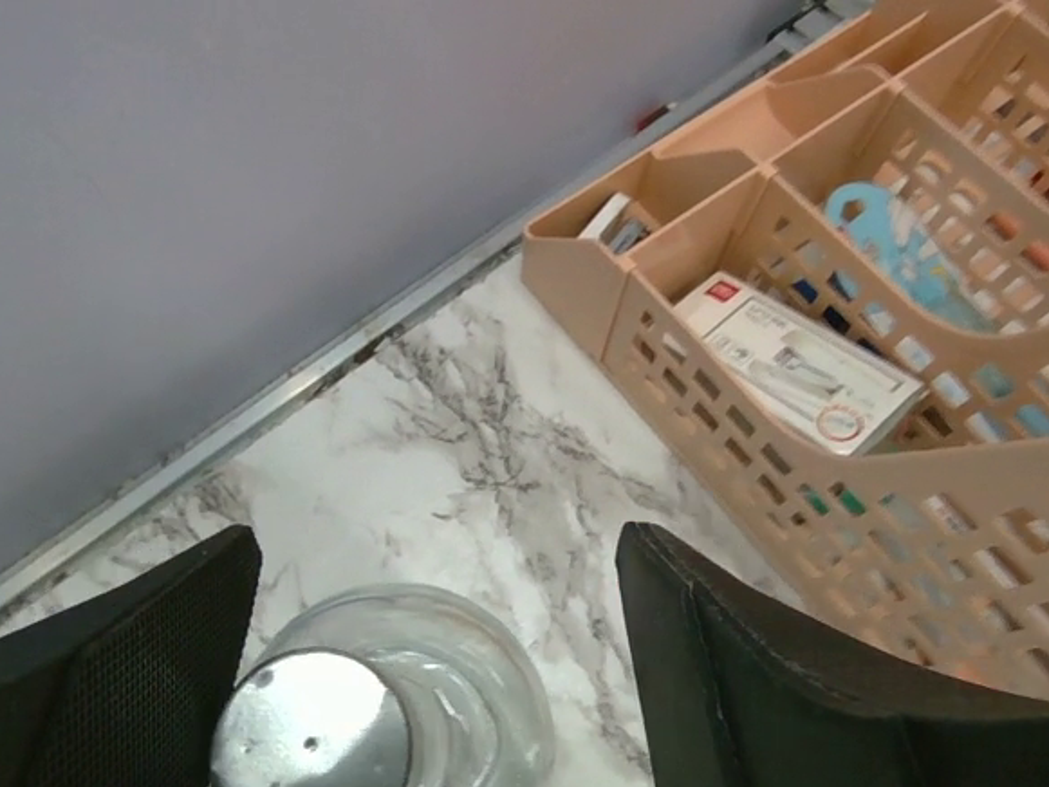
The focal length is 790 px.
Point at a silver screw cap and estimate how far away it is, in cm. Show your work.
Pixel: (389, 740)
Edges: (212, 757), (408, 757)
Apparent size = 408 - 212 = 196 px
Physical size ≈ 3.1 cm
Depth = focal length × physical size / apparent size = 790 × 3.1 / 196 = 12.5 cm
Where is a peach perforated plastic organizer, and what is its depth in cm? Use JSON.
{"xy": [966, 452], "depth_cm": 21.8}
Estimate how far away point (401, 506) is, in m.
0.378
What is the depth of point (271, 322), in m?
0.395
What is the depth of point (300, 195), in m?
0.343
